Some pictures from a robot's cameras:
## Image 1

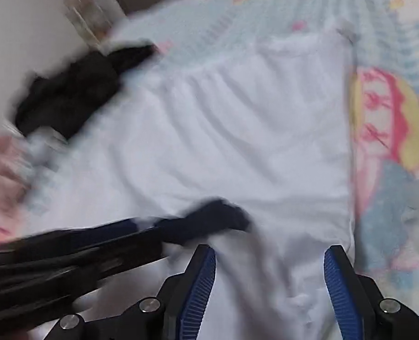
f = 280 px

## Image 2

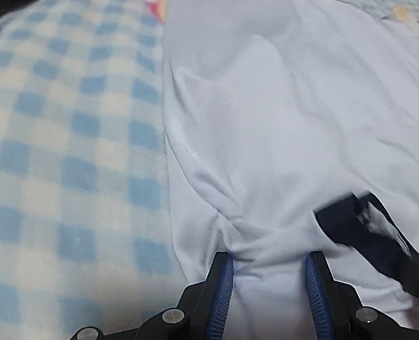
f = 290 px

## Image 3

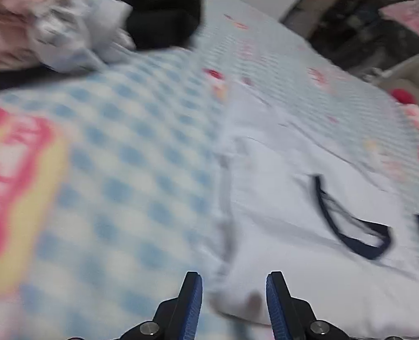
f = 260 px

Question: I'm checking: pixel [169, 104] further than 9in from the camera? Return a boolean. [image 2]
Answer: false

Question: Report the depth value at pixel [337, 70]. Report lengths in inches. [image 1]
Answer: 8.5

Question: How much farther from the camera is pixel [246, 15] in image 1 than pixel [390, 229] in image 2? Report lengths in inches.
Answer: 17.4

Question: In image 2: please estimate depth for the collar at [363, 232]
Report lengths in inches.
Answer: 4.3

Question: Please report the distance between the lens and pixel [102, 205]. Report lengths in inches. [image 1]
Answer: 11.3

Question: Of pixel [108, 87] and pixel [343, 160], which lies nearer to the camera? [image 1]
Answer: pixel [343, 160]

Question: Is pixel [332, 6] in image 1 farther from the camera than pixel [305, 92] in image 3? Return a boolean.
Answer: false

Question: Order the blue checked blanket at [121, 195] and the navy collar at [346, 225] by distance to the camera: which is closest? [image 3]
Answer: blue checked blanket

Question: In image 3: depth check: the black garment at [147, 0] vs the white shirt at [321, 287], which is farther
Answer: black garment

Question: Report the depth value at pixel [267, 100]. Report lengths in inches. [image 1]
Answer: 10.5

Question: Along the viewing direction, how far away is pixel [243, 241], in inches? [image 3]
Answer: 6.3

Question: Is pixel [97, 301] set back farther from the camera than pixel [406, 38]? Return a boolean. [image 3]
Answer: false

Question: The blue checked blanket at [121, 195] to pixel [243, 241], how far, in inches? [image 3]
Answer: 3.2

